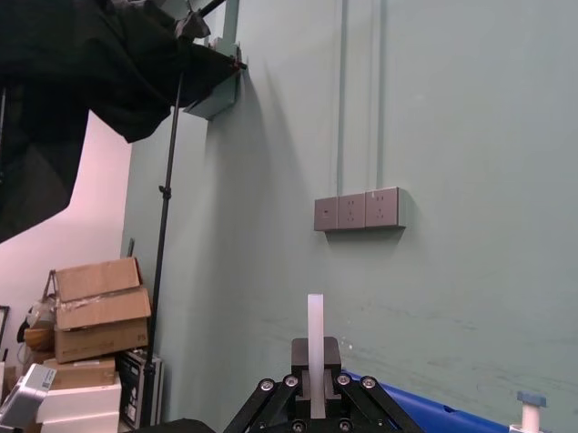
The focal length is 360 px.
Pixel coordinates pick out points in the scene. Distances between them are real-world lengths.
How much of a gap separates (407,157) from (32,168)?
3.746 ft

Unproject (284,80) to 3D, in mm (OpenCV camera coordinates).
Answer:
(-15, -466, 1230)

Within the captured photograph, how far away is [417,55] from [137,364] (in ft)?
5.334

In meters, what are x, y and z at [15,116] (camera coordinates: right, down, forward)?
(-0.862, -0.314, 1.130)

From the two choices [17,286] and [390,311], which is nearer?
[390,311]

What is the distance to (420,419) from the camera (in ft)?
1.073

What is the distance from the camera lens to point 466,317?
0.677 m

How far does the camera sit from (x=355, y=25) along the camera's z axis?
0.999 metres

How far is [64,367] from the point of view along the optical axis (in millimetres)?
1538

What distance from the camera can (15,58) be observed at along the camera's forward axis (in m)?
0.998

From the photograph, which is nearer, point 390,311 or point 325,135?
point 390,311

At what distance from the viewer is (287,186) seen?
114.7cm

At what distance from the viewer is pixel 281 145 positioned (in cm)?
119.5

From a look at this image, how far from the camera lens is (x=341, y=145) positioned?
0.986m

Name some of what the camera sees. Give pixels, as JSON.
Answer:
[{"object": "stirring rod", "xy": [315, 338]}]

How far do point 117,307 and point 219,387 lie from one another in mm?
702

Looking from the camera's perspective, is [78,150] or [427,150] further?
[78,150]

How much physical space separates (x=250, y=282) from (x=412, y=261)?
0.623 m
